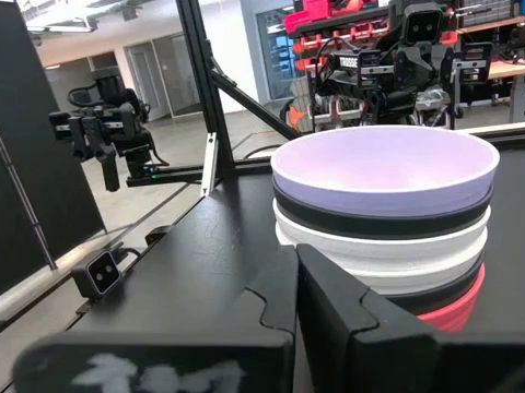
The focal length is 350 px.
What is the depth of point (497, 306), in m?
0.30
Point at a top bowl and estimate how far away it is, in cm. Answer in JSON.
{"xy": [387, 170], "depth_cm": 29.5}
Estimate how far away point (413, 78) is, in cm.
51.8
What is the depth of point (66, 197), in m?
2.37
